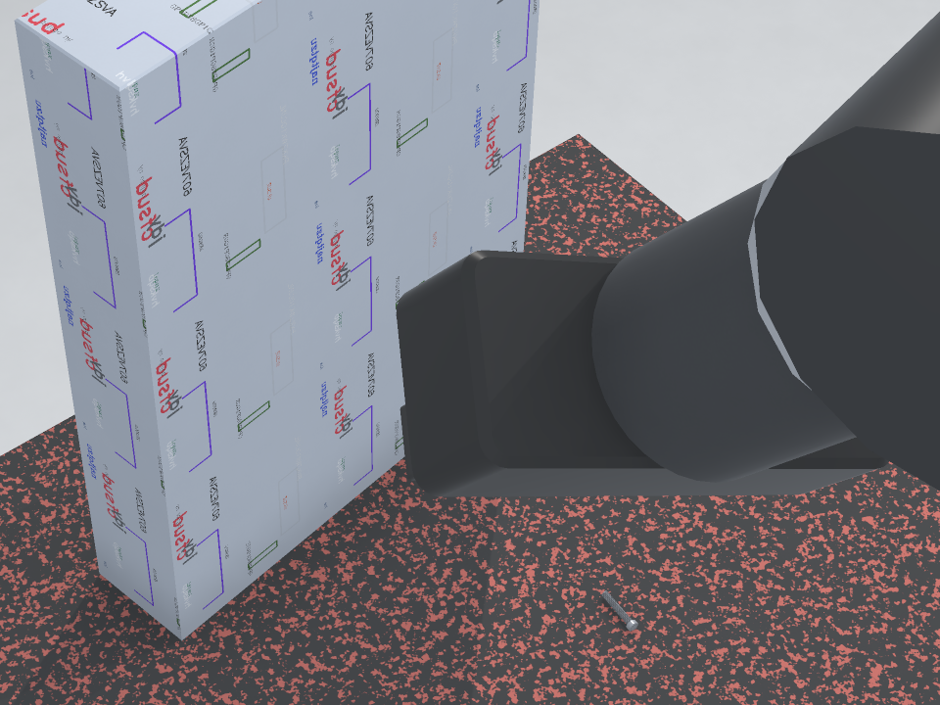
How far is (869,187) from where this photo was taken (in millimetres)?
470

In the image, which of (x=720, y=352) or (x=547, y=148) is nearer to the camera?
(x=720, y=352)

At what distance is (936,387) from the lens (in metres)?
0.49

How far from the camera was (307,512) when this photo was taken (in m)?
0.95

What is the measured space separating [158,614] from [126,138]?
0.27 metres

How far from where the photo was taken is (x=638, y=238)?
1.09 m

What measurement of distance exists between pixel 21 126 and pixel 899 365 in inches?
71.22

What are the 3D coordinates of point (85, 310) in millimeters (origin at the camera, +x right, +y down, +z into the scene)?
(-137, -15, 815)

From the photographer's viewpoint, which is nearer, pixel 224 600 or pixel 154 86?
pixel 154 86

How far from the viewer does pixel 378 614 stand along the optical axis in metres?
0.94

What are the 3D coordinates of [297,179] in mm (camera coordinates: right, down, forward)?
(-61, -61, 813)

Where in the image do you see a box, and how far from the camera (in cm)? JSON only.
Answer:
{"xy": [258, 252], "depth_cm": 81.8}

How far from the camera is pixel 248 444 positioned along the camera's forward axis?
2.903ft

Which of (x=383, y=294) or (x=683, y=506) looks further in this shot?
(x=683, y=506)

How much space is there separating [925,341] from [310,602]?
496 mm

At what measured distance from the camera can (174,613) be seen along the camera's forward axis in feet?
3.01

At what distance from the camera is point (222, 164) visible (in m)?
0.77

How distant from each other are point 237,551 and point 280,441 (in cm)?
5.4
